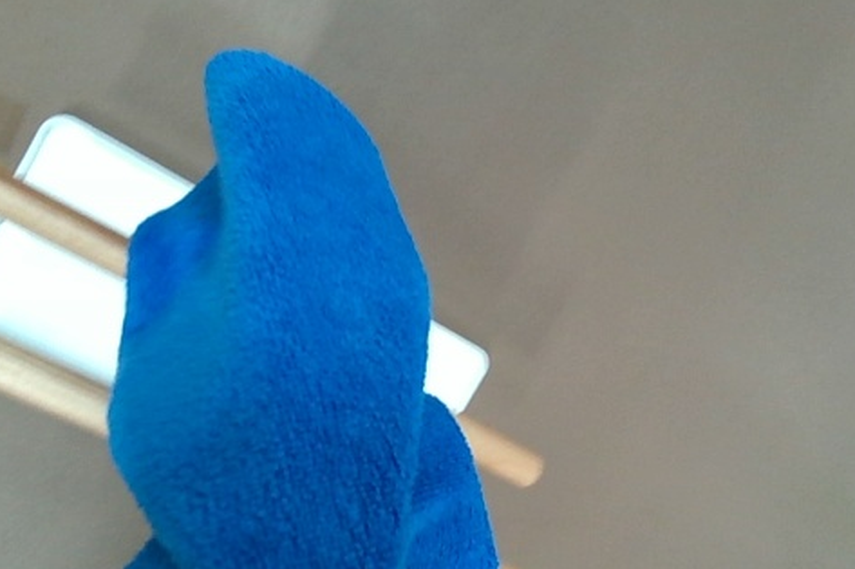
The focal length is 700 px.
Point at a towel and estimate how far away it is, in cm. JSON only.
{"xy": [293, 466], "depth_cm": 12.5}
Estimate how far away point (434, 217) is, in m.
0.364
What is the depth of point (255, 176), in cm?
15.1
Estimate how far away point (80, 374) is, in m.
0.212
